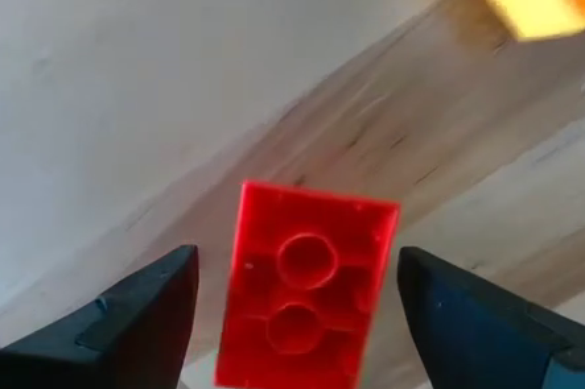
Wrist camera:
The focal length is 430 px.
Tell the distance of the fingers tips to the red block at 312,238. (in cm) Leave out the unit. 2.1
